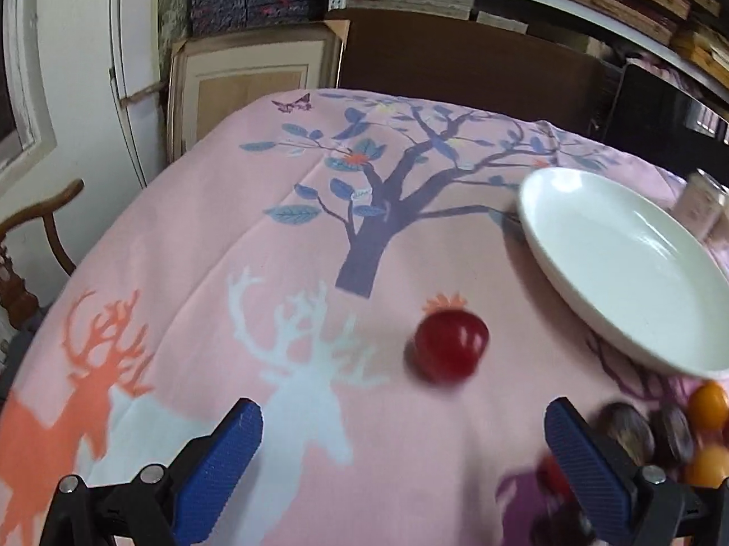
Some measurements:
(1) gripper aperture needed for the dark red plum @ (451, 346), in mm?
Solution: 36 millimetres
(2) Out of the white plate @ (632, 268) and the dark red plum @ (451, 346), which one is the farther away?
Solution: The white plate lies farther out.
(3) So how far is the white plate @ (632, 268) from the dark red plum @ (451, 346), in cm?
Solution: Looks like 22.0 centimetres.
